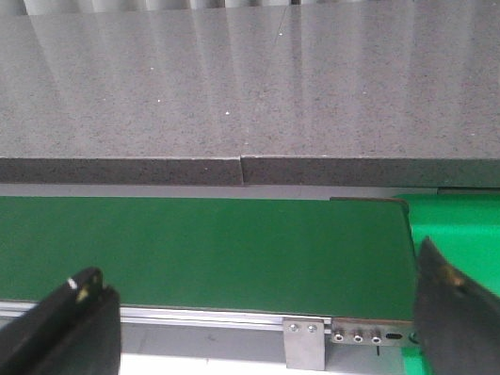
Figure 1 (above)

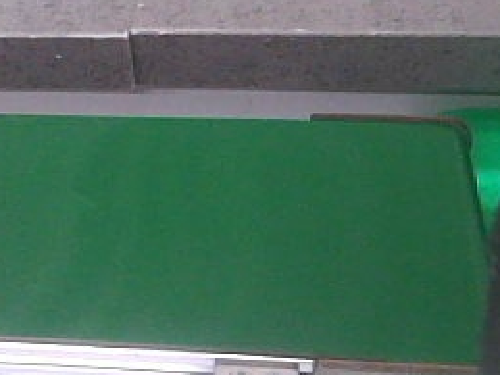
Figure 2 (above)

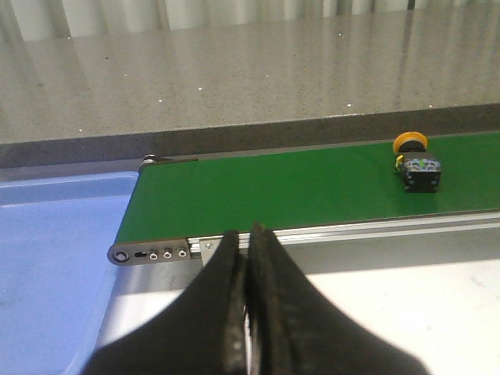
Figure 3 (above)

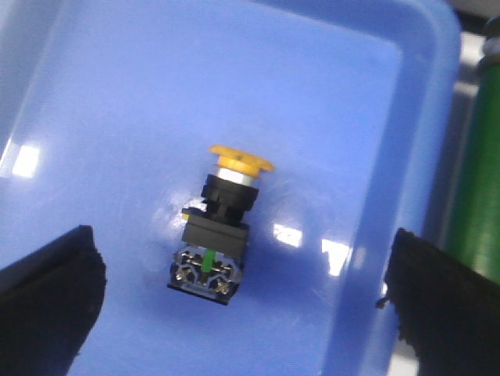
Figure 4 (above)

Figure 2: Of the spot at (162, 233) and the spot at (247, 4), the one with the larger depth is the spot at (247, 4).
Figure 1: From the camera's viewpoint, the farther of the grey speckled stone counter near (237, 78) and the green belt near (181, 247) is the grey speckled stone counter.
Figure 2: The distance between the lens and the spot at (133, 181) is 46.7 cm.
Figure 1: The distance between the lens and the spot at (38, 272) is 44.7 cm.
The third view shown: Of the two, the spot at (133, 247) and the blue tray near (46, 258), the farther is the blue tray near (46, 258).
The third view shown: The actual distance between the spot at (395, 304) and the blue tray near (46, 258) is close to 40.5 cm.
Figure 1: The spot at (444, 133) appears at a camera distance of 53.6 cm.
